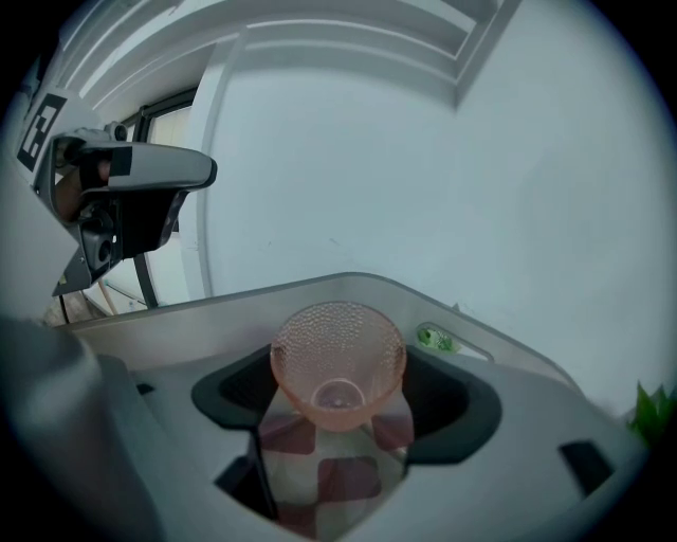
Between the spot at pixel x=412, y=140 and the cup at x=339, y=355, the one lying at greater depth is the spot at pixel x=412, y=140.
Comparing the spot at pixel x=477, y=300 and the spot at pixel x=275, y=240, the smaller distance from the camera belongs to the spot at pixel x=477, y=300.
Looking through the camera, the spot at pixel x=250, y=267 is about 23.2 in away.
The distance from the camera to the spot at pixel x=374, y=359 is 3.8 in.
